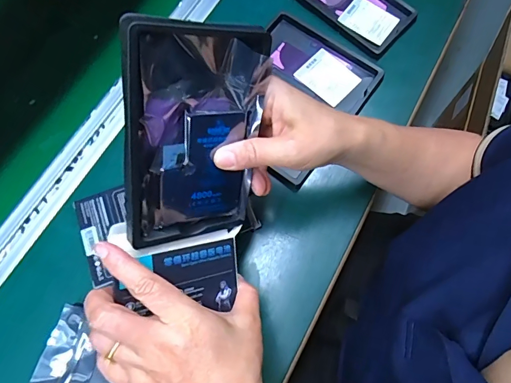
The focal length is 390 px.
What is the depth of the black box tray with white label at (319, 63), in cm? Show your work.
Opposite edges: (268, 28), (374, 90)
Physical size: about 15.7 cm
Apparent size = sqrt((374 - 268)^2 + (90 - 28)^2) = 123 px
Distance = focal length * physical size / apparent size = 390 * 15.7 / 123 = 49.8 cm
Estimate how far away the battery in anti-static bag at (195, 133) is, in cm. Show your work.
Opposite edges: (208, 35), (196, 234)
Physical size: about 14.4 cm
Apparent size = sqrt((208 - 196)^2 + (234 - 35)^2) = 199 px
Distance = focal length * physical size / apparent size = 390 * 14.4 / 199 = 28.2 cm
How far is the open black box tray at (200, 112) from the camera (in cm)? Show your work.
Opposite edges: (194, 21), (194, 236)
Physical size: about 15.2 cm
Apparent size = 236 - 21 = 215 px
Distance = focal length * physical size / apparent size = 390 * 15.2 / 215 = 27.6 cm
